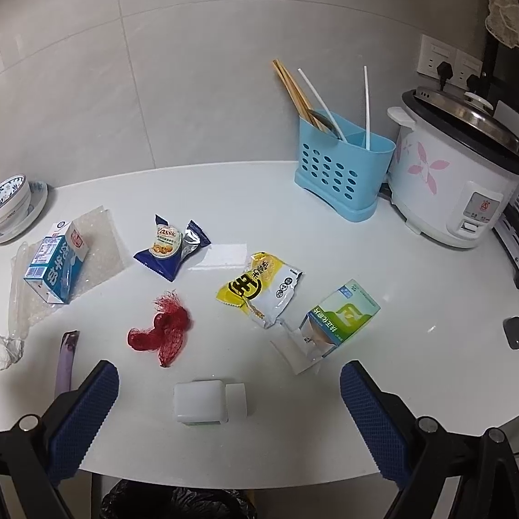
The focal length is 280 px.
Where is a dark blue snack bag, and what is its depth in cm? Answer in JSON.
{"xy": [172, 246], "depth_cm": 36.8}
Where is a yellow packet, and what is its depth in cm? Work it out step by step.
Pixel: (261, 292)
Edges: (244, 312), (277, 258)
Size in the image = sqrt((277 - 244)**2 + (312 - 258)**2) = 63 px
Physical size ~ 8.1 cm
Distance from the camera = focal length * physical size / size in the image = 280 * 8.1 / 63 = 36.0 cm
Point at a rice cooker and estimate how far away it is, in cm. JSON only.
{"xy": [457, 165], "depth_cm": 26.2}
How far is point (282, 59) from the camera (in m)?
0.354
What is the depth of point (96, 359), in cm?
31.5
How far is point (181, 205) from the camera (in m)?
0.467
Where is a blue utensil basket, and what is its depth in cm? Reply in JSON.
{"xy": [345, 173], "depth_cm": 37.6}
